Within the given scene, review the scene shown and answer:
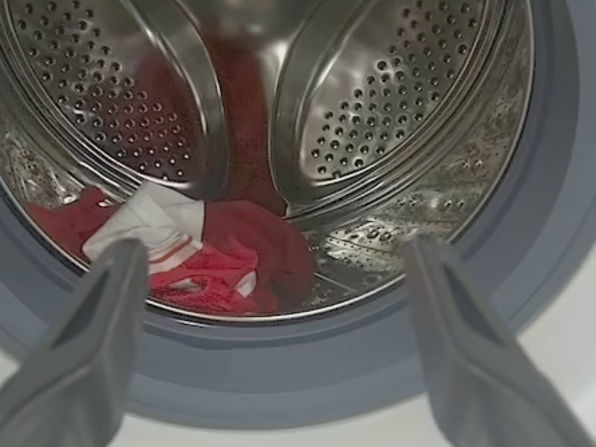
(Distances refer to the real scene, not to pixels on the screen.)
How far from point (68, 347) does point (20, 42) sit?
2.114 feet

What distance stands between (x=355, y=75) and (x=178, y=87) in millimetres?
184

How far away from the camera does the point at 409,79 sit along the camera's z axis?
70.1cm

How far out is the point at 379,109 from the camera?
0.71 meters

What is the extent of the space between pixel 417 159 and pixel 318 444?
0.41 meters

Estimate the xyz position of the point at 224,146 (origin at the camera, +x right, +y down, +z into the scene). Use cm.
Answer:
(-8.1, -8.3, 71.3)

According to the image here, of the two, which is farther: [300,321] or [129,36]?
[129,36]

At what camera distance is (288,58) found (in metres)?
0.67

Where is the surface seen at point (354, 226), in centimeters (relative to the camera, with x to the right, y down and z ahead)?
(6.0, 0.4, 72.1)

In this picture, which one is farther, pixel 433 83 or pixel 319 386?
pixel 433 83

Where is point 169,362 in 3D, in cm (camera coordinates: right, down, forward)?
(-7.5, 8.1, 38.3)

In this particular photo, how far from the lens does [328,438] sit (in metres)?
0.39

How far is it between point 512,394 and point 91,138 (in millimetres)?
683

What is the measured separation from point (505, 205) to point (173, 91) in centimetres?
42.1

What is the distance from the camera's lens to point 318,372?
1.248 ft

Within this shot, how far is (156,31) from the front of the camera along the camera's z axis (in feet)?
2.12

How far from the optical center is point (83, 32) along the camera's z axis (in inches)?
25.62

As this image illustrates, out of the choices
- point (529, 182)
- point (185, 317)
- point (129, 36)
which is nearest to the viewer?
point (529, 182)

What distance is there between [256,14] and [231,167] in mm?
170

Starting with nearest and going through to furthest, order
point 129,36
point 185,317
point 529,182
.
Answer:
1. point 529,182
2. point 185,317
3. point 129,36

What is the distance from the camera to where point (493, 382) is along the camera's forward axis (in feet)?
0.25

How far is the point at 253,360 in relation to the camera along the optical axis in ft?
1.32
